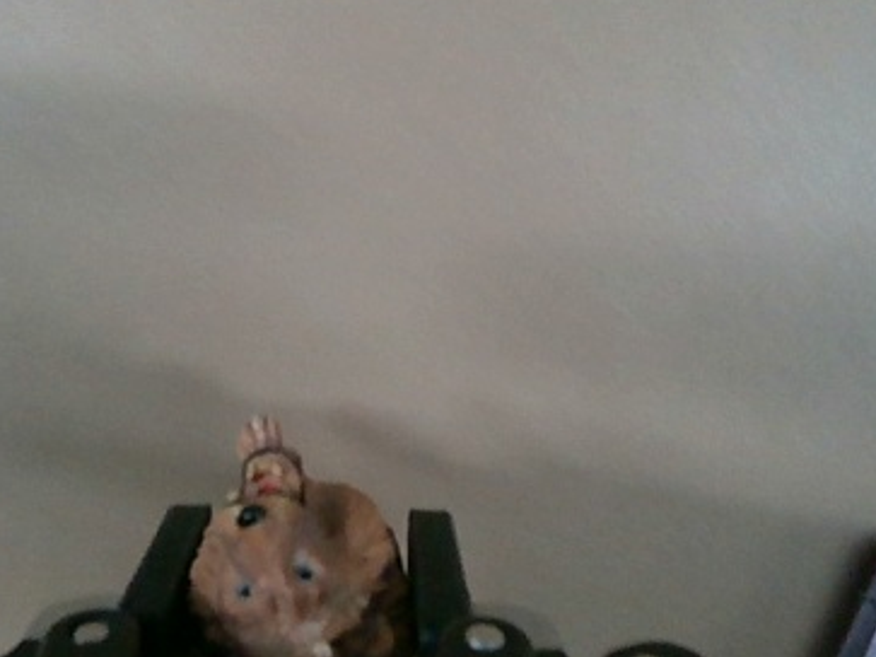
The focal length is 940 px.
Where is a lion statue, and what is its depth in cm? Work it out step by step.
Position in the image: (293, 585)
Endpoints: (197, 616), (409, 623)
Apparent size = sqrt((409 - 197)^2 + (623 - 616)^2) = 212 px
True size: about 3.0 cm
Depth = focal length * true size / apparent size = 940 * 3.0 / 212 = 13.3 cm
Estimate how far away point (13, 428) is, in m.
0.226
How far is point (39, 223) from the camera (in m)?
0.220
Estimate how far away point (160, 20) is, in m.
0.214
